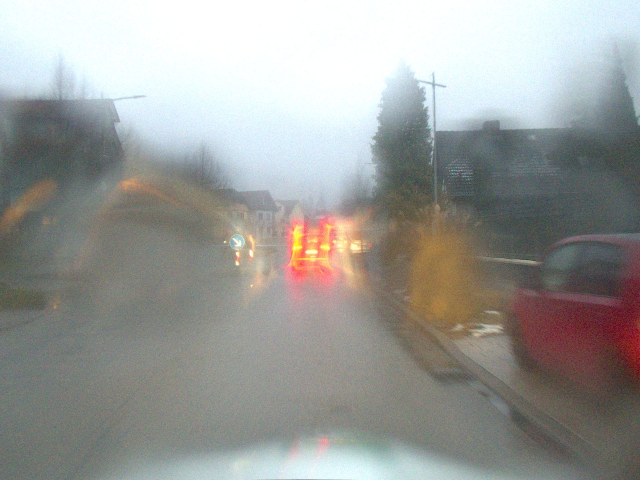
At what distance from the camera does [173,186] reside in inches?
1859

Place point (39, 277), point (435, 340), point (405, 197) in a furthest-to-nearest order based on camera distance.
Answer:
point (405, 197) → point (39, 277) → point (435, 340)

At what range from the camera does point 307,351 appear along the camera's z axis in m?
8.85

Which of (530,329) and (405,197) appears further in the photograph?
(405,197)

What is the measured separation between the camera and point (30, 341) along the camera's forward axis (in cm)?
1000

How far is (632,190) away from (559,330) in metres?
7.73

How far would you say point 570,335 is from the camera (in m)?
5.95

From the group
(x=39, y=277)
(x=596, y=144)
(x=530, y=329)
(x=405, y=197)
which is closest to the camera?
(x=530, y=329)

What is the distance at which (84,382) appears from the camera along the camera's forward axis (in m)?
7.05

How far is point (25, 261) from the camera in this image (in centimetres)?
3215

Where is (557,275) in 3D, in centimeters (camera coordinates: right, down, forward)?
(244, 35, 674)

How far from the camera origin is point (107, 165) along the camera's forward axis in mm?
24727

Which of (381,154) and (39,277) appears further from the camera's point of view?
(381,154)

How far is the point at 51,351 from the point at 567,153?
1512 inches

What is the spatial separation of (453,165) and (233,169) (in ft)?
64.2

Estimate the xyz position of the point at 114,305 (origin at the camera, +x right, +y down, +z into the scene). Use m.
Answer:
(-4.98, 1.50, 15.49)

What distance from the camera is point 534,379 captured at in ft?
22.5

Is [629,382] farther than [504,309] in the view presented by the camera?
No

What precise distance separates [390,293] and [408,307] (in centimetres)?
383

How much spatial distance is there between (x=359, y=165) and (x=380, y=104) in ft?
12.5

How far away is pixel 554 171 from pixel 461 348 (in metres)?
34.0

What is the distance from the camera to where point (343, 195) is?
40.6 metres

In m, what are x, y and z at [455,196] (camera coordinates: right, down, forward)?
(7.16, -2.19, 34.48)
